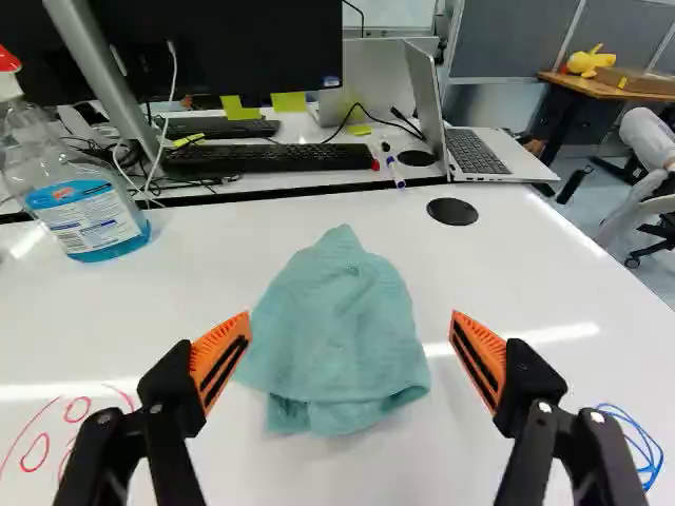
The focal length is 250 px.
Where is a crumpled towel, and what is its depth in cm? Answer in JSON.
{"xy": [334, 332], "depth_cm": 24.7}
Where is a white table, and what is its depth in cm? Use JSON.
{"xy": [505, 263], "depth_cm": 36.9}
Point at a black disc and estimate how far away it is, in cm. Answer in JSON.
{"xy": [451, 211], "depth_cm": 45.9}
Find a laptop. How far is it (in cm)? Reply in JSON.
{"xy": [474, 149], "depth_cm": 62.0}
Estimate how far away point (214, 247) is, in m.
0.40
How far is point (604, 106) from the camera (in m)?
1.92
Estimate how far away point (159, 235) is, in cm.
41.6
